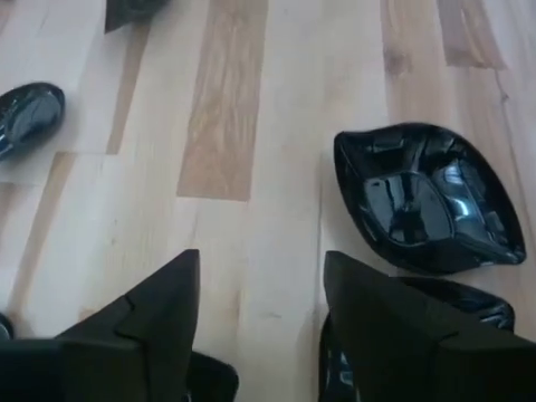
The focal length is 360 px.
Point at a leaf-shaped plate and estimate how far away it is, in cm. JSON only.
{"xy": [434, 201], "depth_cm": 19.6}
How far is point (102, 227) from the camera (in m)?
0.225
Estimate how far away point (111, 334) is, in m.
0.059
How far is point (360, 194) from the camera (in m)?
0.199
